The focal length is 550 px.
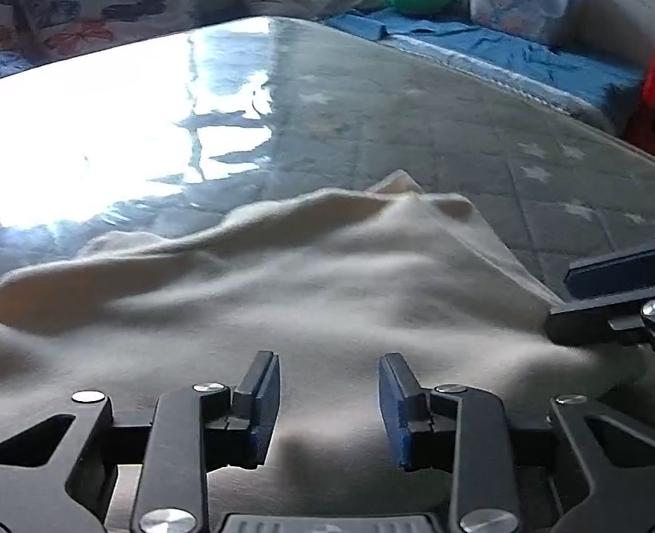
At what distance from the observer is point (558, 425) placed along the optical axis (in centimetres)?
9.3

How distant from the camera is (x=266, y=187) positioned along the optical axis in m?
0.323

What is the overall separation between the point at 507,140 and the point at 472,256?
0.204 metres

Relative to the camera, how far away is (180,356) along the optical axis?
0.192m

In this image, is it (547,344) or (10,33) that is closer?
(547,344)

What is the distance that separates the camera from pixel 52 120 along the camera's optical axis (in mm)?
406

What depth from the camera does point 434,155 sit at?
36.9 centimetres

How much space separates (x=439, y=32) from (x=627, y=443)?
1951 mm

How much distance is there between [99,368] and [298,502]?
0.087 m

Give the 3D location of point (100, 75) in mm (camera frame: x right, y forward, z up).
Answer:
(-228, 493, 189)

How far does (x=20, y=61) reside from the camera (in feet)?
4.570

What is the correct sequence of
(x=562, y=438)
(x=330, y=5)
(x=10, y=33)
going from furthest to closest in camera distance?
(x=330, y=5), (x=10, y=33), (x=562, y=438)

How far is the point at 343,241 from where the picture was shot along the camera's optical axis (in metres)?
0.248

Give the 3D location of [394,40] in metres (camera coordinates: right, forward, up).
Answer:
(0.225, 1.717, 0.752)

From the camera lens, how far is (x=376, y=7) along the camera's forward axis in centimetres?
205.0

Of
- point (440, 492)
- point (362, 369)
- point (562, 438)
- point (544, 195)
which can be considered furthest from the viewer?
point (544, 195)

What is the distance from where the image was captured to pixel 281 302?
0.707 feet

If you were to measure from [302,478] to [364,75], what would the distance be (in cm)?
42.4

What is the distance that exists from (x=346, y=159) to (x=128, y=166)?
0.145 metres

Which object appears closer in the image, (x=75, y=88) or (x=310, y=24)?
(x=75, y=88)

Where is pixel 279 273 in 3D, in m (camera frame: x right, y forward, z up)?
(-0.020, 0.232, -0.003)

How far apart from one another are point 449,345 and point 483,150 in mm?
230

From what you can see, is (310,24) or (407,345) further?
(310,24)
